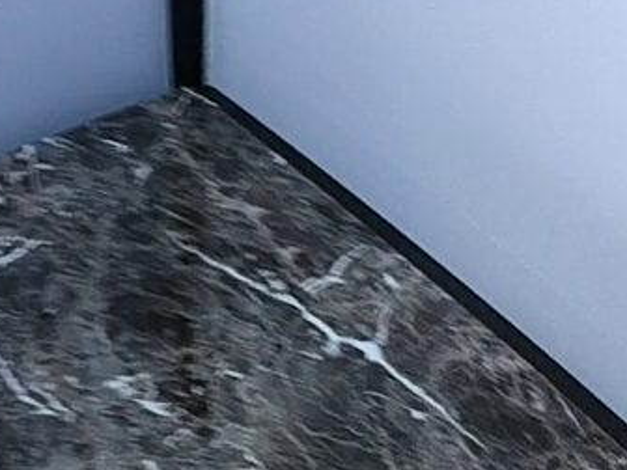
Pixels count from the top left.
how far away is the surface at (292, 146) from the camera in this shot
A) 622 millimeters
B) 2421 millimeters
C) 315 millimeters
D) 1227 millimeters
Answer: A)
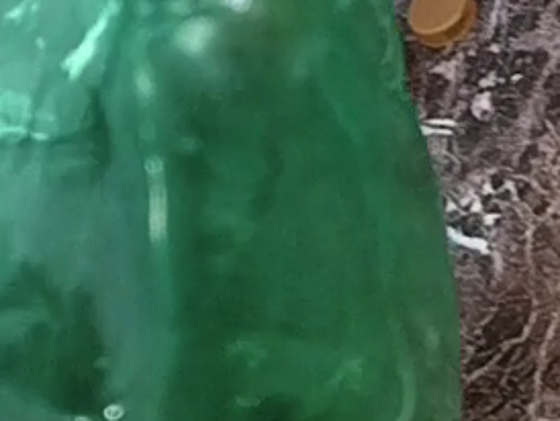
how far away is the surface at (481, 346) from the camera in this shot
A) 295 millimeters
B) 775 millimeters
C) 182 millimeters
D) 478 millimeters
Answer: A)
